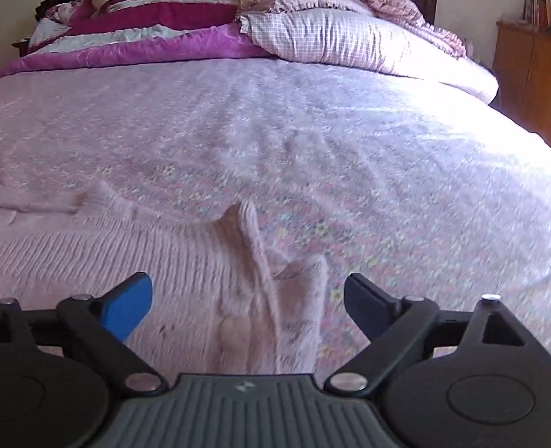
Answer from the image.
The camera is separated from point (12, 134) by 17.1 inches.
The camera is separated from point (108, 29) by 49.6 inches.
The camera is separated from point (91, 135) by 16.5 inches.
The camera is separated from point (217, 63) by 35.4 inches.
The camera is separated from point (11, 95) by 26.6 inches.
